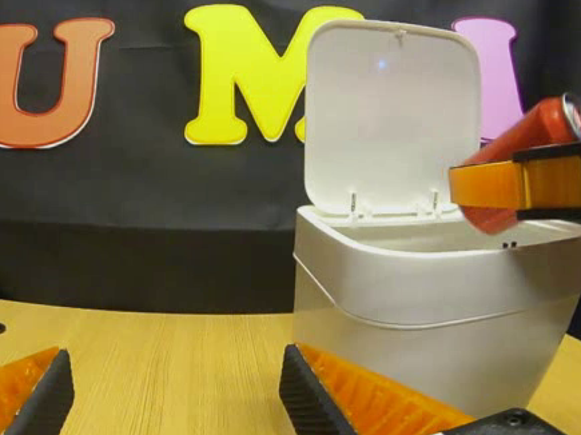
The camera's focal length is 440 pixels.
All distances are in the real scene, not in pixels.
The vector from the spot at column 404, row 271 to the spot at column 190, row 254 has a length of five hundred twenty-seven millimetres.
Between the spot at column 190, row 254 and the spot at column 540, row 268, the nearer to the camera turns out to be the spot at column 540, row 268.
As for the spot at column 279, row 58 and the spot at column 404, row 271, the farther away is the spot at column 279, row 58.
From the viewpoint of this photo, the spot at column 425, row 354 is two hundred fifteen millimetres away.
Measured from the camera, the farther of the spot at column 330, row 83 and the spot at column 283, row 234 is the spot at column 283, row 234.
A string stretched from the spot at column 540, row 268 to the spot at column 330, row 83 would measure two hundred thirty-five millimetres.
